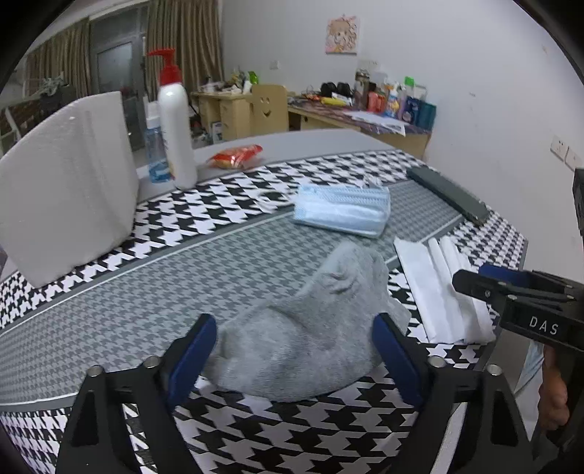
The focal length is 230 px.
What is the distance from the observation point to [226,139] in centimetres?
175.3

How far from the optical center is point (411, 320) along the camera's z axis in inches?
5.89

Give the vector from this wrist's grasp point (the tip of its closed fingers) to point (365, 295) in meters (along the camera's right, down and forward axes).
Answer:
(0.044, -0.009, 0.001)

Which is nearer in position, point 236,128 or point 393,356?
point 393,356

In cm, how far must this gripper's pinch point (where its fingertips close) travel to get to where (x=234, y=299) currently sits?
5.1

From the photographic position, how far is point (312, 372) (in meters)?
0.11

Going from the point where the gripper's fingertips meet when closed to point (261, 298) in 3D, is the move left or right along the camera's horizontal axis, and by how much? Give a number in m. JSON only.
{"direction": "left", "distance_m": 0.023}

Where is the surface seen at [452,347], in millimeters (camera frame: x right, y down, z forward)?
(123, 73, 131)

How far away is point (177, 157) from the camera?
0.23 meters

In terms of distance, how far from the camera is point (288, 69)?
1.46m

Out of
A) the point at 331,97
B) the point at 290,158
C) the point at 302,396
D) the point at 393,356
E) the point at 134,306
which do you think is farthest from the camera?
the point at 331,97

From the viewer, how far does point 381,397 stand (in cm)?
11.0

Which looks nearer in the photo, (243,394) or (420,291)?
(243,394)

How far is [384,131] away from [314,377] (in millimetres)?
759

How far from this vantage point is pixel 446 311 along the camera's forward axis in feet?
0.50

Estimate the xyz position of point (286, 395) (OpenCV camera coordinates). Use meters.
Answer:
(-0.004, 0.075, 0.102)

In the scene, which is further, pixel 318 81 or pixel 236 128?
pixel 236 128

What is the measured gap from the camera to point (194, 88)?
2.44 m

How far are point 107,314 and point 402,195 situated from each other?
37.0 centimetres

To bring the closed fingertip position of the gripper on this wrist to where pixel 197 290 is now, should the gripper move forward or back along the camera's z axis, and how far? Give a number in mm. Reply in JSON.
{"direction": "forward", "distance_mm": 31}

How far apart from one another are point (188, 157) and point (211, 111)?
7.652 feet

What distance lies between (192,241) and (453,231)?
304 mm

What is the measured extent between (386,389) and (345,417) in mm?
32

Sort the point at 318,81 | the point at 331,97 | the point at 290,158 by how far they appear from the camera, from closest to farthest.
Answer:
the point at 290,158
the point at 331,97
the point at 318,81

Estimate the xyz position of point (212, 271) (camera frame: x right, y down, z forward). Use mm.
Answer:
(-67, 14, 176)

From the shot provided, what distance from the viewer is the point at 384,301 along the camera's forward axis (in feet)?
0.45

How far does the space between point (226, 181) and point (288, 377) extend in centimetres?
25.8
